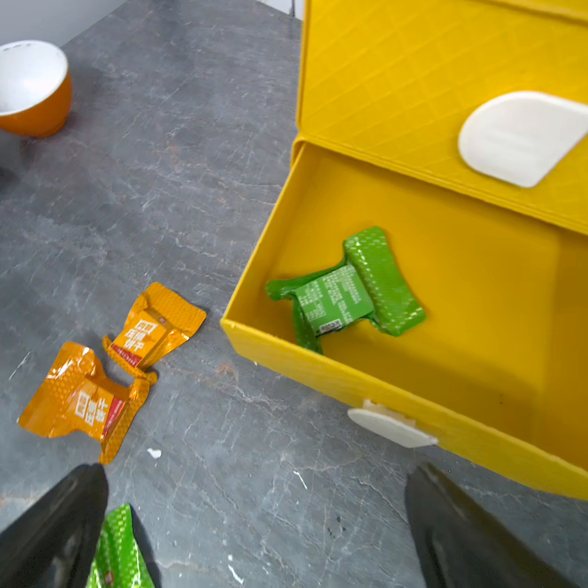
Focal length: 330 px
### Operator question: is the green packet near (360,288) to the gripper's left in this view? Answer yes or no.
No.

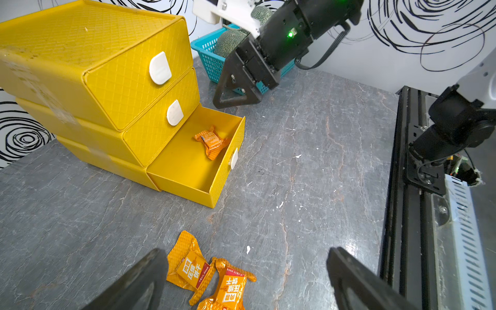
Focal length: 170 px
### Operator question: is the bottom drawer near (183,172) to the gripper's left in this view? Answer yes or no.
Yes.

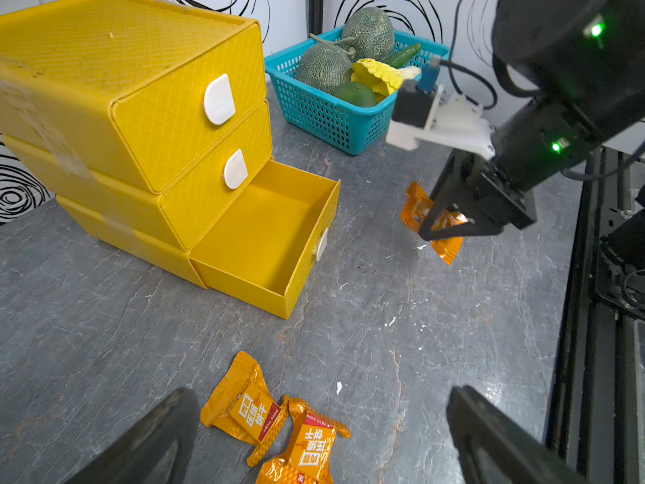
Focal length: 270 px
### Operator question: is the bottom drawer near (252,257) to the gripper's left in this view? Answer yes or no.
Yes.

